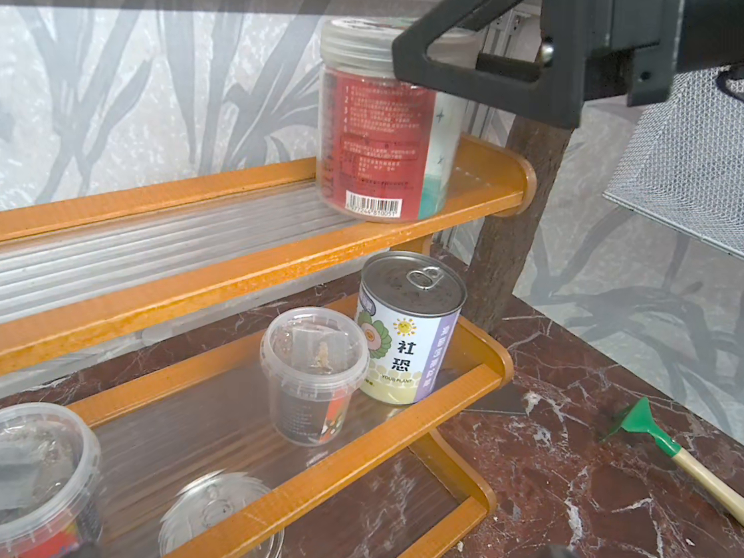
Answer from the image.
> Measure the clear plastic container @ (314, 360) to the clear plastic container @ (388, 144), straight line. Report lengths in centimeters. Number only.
12.6
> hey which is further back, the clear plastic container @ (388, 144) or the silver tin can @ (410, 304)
silver tin can
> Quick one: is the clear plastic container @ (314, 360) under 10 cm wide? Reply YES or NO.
YES.
